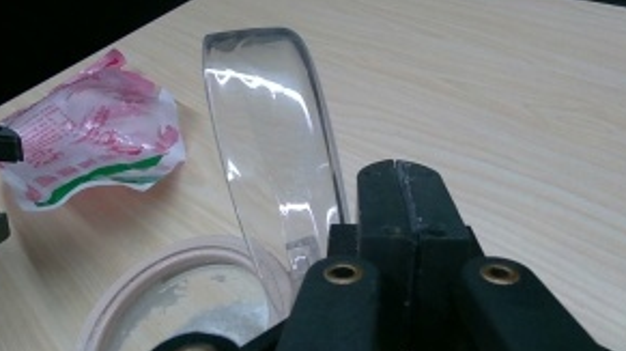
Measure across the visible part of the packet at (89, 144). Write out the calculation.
True size ≈ 14.4 cm
Edges: (15, 193), (169, 93)
Size in the image = √((169 − 15)² + (193 − 93)²) = 184 px
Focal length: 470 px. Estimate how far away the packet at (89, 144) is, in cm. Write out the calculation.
Depth = focal length × true size / size in the image = 470 × 14.4 / 184 = 36.8 cm
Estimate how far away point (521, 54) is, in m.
0.395
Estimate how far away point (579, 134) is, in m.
0.318
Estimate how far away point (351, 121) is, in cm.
36.9
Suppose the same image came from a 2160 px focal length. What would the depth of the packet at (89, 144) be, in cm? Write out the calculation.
Depth = focal length × true size / size in the image = 2160 × 14.4 / 184 = 169.0 cm
